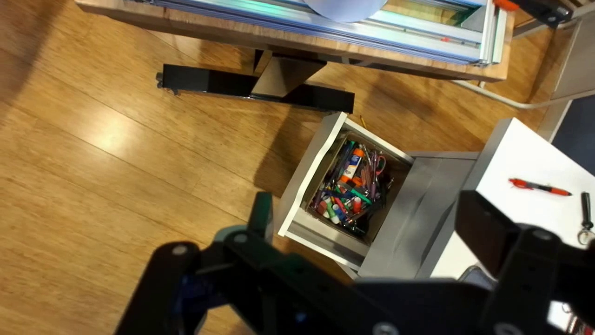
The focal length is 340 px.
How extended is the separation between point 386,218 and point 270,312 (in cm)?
81.9

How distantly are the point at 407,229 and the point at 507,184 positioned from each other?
0.232 m

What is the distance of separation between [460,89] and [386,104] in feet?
1.183

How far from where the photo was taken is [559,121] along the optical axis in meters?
1.489

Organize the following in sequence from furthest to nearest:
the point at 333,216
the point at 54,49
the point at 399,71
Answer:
the point at 54,49 > the point at 333,216 > the point at 399,71

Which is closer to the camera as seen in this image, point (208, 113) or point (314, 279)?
point (314, 279)

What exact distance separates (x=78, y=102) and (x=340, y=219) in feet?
3.168

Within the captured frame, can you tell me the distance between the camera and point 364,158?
0.923m

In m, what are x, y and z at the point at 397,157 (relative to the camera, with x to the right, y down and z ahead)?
(0.265, -0.035, 0.932)

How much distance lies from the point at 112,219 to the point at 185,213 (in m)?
0.246

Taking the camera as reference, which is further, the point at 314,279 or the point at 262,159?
the point at 262,159

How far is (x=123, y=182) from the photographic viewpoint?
1201 millimetres

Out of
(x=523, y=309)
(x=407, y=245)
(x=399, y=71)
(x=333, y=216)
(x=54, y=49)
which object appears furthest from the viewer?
(x=54, y=49)

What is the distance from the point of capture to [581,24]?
1.576 meters

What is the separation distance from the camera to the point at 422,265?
637 mm

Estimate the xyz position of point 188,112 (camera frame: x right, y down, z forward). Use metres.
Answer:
(-0.402, -0.206, 1.233)

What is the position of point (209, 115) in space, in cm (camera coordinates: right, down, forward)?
(-33.2, -19.8, 124.8)

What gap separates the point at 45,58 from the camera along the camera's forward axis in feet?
3.684

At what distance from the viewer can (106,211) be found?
1.195 metres

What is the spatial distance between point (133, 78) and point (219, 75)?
32.5cm

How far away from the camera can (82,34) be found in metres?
1.142

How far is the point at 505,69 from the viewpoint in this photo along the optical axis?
53.3 centimetres

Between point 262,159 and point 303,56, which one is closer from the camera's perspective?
point 303,56
